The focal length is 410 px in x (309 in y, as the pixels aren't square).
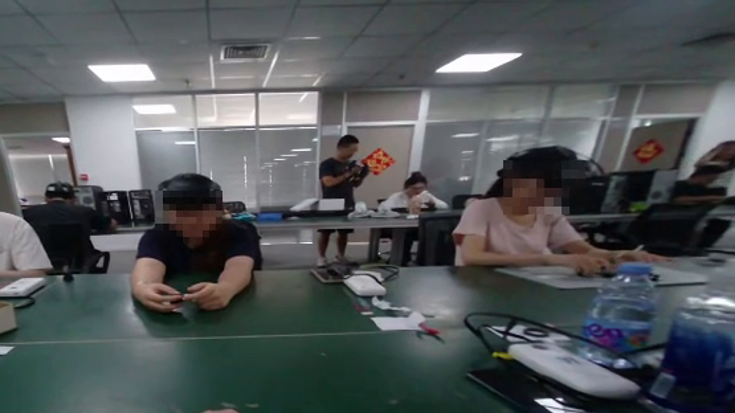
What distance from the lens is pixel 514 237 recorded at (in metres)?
1.760

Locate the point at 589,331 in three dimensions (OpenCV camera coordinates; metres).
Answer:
(0.319, 0.253, 0.702)

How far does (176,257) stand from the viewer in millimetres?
1176

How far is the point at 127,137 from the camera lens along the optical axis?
16.755 ft

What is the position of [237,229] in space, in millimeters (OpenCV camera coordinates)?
(-418, 87, 1354)

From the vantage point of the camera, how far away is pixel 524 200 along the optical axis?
1.602m

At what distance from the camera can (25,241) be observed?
1201 mm

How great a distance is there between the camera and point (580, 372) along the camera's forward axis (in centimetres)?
59.4

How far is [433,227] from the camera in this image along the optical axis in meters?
3.396

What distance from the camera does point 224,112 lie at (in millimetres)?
6547

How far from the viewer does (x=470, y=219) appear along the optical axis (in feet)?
5.733
